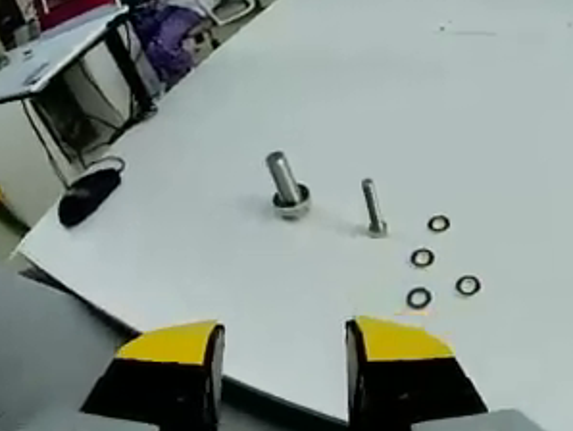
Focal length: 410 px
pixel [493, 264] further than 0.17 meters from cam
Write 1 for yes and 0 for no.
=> 1
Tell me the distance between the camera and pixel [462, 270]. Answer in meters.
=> Approx. 0.299 meters.
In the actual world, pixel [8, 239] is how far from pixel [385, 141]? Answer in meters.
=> Approx. 2.581 meters.
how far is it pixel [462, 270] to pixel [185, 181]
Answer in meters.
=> Approx. 0.349 meters.
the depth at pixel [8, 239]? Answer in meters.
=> Approx. 2.177 meters.
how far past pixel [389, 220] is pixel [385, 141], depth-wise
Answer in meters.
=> Approx. 0.079 meters.
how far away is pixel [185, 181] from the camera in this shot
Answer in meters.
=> Approx. 0.506 meters.
